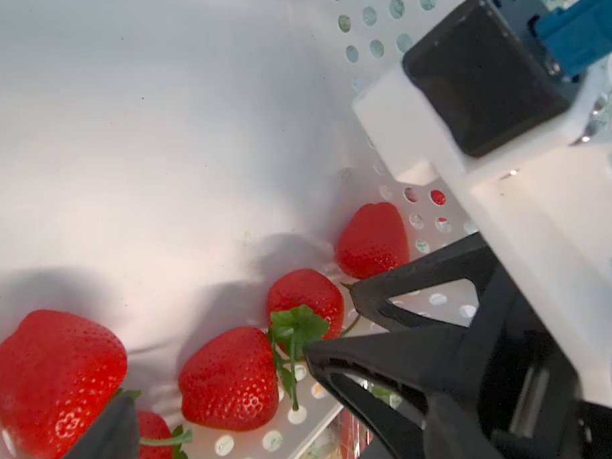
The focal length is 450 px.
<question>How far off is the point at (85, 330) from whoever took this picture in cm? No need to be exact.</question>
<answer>about 16 centimetres</answer>
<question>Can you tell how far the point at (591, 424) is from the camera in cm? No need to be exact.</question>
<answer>about 13 centimetres</answer>
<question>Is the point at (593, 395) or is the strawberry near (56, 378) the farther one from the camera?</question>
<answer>the strawberry near (56, 378)</answer>
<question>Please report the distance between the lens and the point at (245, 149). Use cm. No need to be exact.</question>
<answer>about 22 centimetres</answer>
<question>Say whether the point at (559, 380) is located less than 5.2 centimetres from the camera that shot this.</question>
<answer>nope</answer>
